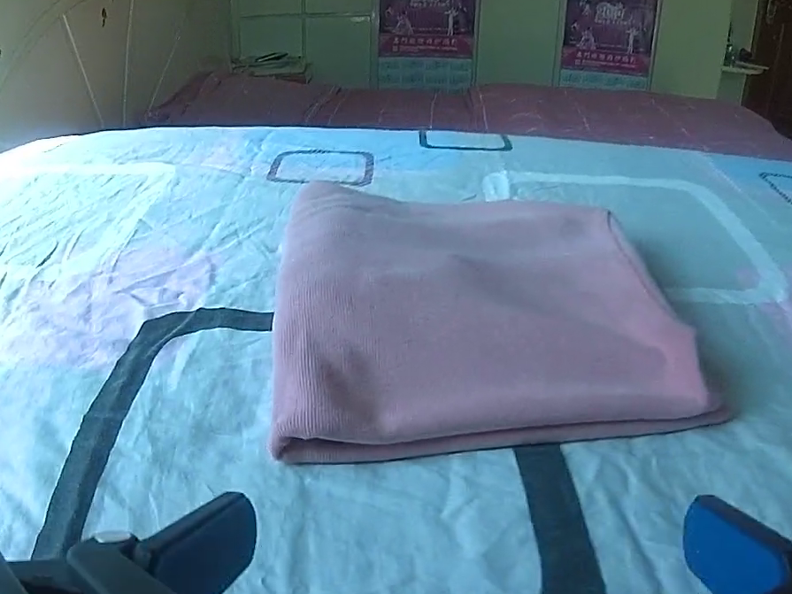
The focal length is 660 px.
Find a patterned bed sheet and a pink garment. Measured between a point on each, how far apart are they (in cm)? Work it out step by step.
Patterned bed sheet: at (47, 363), depth ≈ 34.3 cm
Pink garment: at (480, 319), depth ≈ 36.9 cm
Gap in the image plane ≈ 26.6 cm
Depth gap = 36.9 - 34.3 = 2.6 cm
Straight-line distance = √(gap in the image plane² + depth gap²) = √(26.6² + 2.6²) = 26.7 cm
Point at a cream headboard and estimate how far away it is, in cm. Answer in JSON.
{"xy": [73, 27], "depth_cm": 109.8}
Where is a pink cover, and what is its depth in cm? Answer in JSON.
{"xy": [489, 106], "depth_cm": 179.8}
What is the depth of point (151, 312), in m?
0.40
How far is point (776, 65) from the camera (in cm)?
300.2
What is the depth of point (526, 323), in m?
0.37
